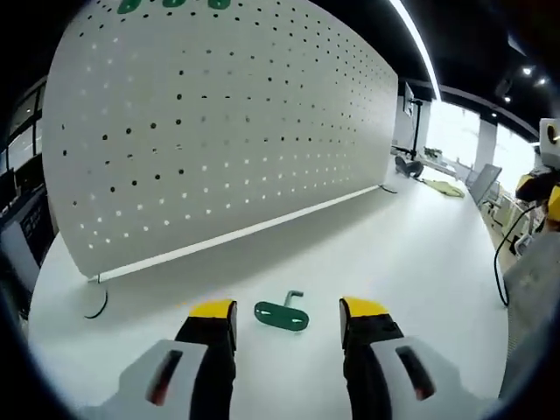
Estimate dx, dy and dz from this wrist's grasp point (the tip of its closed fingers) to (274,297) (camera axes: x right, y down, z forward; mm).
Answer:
(-7, 29, 39)

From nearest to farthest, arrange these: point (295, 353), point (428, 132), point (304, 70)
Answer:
point (295, 353) < point (304, 70) < point (428, 132)

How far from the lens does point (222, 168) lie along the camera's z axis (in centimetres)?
19.3

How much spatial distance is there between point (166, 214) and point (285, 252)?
0.147m

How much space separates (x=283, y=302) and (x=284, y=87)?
24.3cm

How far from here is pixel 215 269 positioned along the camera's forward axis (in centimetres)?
18.8

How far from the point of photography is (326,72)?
21.7cm

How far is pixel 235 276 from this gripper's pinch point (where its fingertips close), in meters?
0.077

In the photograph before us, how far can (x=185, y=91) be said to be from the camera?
0.423ft

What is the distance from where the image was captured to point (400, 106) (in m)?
3.946

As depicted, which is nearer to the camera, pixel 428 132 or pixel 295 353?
pixel 295 353

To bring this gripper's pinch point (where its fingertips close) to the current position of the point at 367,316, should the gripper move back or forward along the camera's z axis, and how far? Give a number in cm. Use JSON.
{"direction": "back", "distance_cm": 5.4}

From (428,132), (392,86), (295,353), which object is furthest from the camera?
(428,132)

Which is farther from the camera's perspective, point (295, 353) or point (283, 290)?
point (283, 290)

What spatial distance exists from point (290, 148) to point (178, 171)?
0.149 metres

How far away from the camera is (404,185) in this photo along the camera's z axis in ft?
1.923

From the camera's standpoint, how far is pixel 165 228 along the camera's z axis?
0.174m

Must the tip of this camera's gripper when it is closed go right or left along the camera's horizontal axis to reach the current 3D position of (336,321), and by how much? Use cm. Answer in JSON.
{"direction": "right", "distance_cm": 4.9}

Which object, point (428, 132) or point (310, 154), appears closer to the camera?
point (310, 154)

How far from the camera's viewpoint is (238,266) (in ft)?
0.646

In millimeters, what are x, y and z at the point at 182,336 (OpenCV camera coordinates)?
(-46, 55, 60)

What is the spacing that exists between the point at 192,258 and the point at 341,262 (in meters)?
0.180

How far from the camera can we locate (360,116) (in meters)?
0.314

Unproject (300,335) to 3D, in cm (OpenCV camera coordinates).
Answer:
(1.3, 10.0, 12.8)

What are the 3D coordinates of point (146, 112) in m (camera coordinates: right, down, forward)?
(-0.126, -0.093, 0.114)

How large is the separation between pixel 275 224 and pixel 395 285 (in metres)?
0.190

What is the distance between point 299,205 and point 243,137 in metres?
0.148
